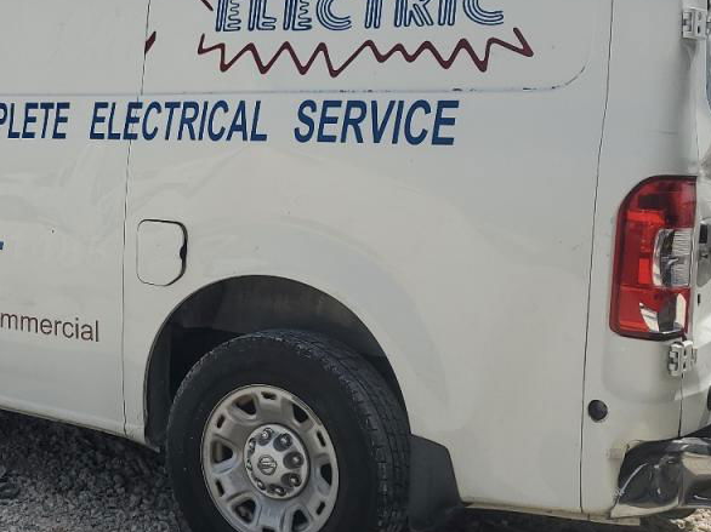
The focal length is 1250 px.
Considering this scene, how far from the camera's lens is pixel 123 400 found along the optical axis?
4495 mm

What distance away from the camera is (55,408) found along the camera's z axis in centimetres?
468

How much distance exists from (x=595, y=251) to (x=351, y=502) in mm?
1094

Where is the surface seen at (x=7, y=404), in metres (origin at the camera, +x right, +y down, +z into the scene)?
(-1.36, 0.54, 4.78)

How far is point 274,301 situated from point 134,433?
0.74 m

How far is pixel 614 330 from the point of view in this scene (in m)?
3.67

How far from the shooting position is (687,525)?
523cm

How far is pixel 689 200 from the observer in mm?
3645

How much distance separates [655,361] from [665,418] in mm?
179

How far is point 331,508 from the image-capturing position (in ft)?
13.3

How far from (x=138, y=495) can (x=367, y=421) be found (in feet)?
5.26

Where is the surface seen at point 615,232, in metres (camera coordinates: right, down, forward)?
(0.72, -0.10, 3.63)

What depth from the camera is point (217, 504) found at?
426cm

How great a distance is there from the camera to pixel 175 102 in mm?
4295

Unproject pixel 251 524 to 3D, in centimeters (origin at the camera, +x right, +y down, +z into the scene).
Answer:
(-35, 87, 425)

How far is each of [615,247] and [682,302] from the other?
27cm

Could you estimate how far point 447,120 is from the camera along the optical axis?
385 centimetres

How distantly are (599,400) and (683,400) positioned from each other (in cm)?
26
